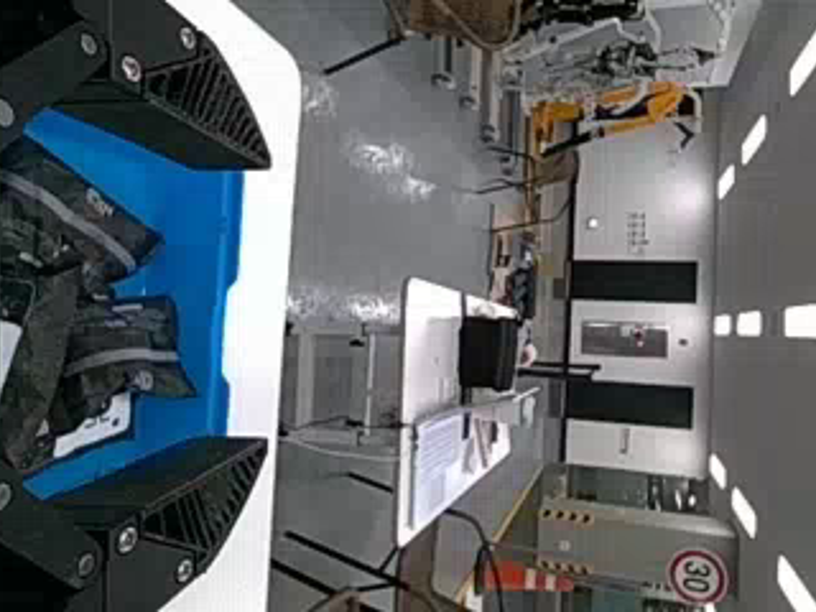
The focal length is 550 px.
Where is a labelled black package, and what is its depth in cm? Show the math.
Pixel: (65, 223)
Opposite edges: (34, 259), (91, 184)
Size in pixels = √((91 - 34)² + (259 - 184)²) = 94 px
Physical size ≈ 6.5 cm
Distance = focal length · physical size / size in pixels = 550 · 6.5 / 94 = 38.0 cm
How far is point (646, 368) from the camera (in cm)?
965.1
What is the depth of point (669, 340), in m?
9.56
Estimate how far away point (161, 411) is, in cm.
45.9
